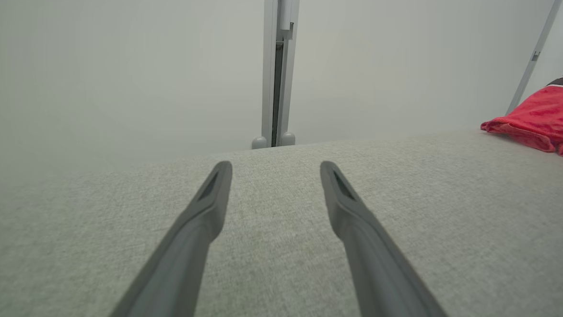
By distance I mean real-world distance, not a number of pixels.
Question: Next, the distance between pixel <481, 228> and pixel <66, 99>.
Answer: About 61.1 cm.

Question: Checking: how far is pixel <62, 260> from pixel <231, 302>?
Answer: About 9.0 cm.

Question: Tell me if pixel <66, 99> is beyond 20 cm from the camera.
Answer: Yep.

Question: Find the real distance, not the image one, between pixel <180, 265> and pixel <391, 55>.
Answer: About 70.6 cm.

Question: Depth to pixel <62, 260>, please.
Answer: About 10.7 cm.

Question: please estimate depth for pixel <533, 242>
Answer: About 12.5 cm.

Question: How much distance separates the camera from pixel <180, 265>?
Answer: About 6.4 cm.

Question: By what amount is pixel <391, 55> deeper than pixel <481, 228>?
Answer: About 47.6 cm.

